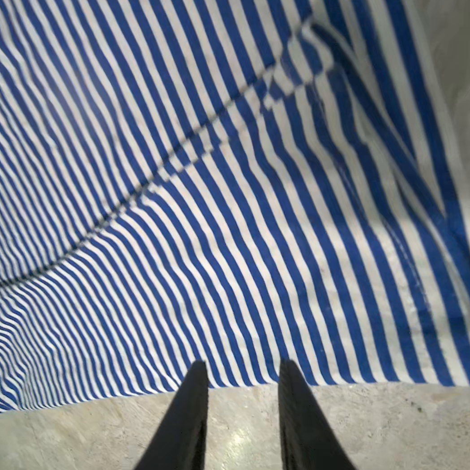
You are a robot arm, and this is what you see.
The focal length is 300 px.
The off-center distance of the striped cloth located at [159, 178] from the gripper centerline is 40 mm to the left.
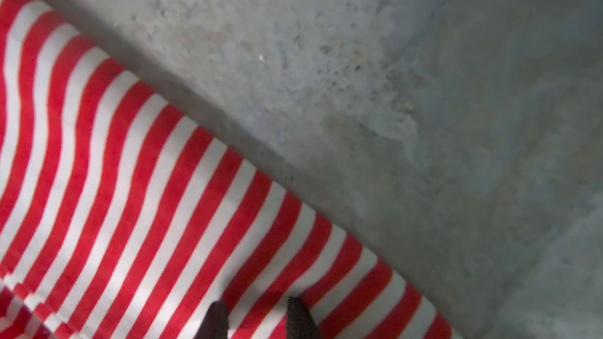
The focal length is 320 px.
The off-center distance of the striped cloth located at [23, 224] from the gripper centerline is 71 mm to the left.
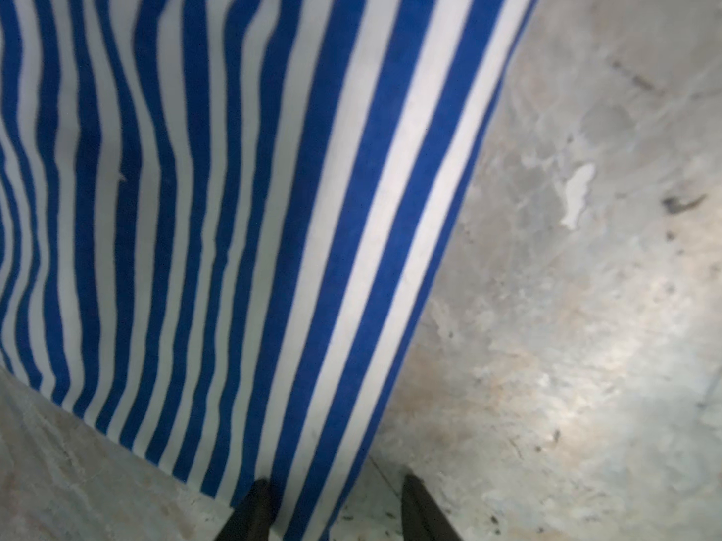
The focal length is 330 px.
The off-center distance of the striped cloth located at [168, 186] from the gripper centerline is 42 mm to the left.
